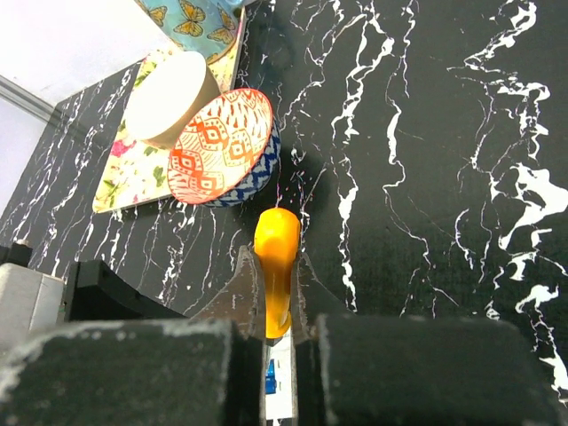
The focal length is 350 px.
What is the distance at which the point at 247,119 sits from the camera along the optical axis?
34.1 cm

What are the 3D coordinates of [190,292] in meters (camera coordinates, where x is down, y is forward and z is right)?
(0.071, 0.325, -0.091)

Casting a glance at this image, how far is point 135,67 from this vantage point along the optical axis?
24.50 inches

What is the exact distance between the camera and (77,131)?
642 millimetres

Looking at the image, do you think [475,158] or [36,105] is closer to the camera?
[475,158]

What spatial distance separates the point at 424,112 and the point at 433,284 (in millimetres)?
138

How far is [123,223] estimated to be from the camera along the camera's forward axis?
1.420ft

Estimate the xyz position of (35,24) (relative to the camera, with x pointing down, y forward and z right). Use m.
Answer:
(-0.324, 0.580, -0.426)

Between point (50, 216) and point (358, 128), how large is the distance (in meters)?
0.518

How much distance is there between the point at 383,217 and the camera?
255mm

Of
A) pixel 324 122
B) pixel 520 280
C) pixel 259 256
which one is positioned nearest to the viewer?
pixel 259 256

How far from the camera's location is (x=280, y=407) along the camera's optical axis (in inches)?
8.74

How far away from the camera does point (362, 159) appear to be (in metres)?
0.286

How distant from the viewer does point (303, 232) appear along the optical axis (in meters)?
0.286

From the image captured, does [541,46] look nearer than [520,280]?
No

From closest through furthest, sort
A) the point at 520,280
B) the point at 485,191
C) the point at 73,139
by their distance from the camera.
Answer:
the point at 520,280
the point at 485,191
the point at 73,139

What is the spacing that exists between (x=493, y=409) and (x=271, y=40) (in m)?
0.463

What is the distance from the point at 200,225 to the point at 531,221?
0.918ft

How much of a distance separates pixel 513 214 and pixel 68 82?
819 millimetres

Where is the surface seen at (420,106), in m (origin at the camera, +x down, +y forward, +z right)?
(-0.089, 0.278, 0.107)

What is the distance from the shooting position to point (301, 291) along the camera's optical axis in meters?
0.099

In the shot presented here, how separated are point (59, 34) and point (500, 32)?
0.673 meters

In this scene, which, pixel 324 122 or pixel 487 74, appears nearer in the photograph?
pixel 487 74
